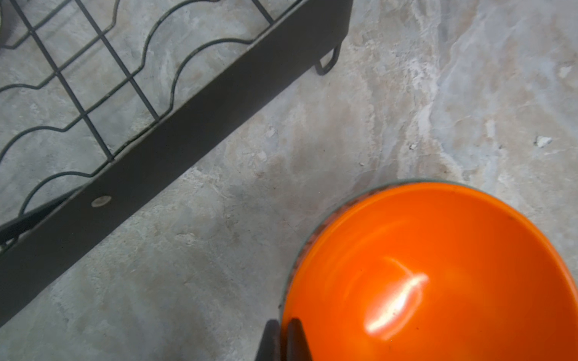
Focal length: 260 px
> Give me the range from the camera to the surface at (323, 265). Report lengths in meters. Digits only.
0.117
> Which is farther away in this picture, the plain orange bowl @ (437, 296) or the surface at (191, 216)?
surface at (191, 216)
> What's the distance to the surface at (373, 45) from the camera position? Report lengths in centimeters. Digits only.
17.5
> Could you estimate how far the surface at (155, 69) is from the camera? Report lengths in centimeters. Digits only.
18.4
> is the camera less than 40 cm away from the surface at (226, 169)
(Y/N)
Y
